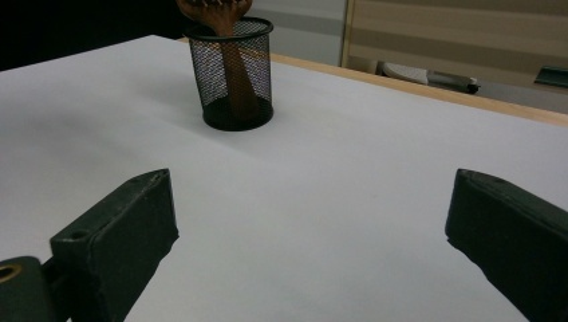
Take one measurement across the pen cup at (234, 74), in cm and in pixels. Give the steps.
Real size ≈ 9.5 cm
Opposite edges: (229, 36), (242, 130)
Apparent size = √((242 − 229)² + (130 − 36)²) = 95 px
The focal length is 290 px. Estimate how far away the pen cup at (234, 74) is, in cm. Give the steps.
Depth = focal length × real size ÷ apparent size = 290 × 9.5 ÷ 95 = 29.0 cm
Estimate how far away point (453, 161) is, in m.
0.272
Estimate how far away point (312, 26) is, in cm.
147.0
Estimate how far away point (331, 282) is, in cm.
17.4
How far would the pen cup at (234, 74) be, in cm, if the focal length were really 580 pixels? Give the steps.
Depth = focal length × real size ÷ apparent size = 580 × 9.5 ÷ 95 = 58.0 cm
